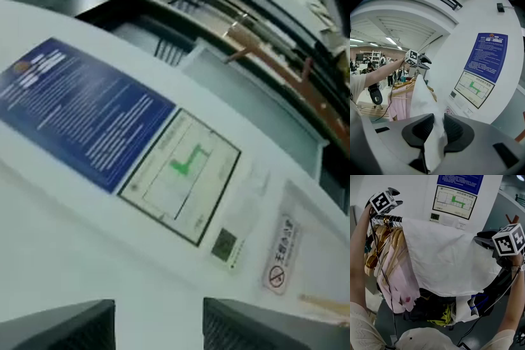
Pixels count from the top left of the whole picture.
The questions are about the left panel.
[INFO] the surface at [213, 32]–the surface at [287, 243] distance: 57.1 in
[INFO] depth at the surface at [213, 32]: 50.2 in
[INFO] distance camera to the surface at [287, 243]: 21.8 in
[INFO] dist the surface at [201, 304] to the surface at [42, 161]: 18.4 in
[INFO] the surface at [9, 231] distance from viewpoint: 11.5 in
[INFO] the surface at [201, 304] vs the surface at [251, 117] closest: The surface at [201, 304]
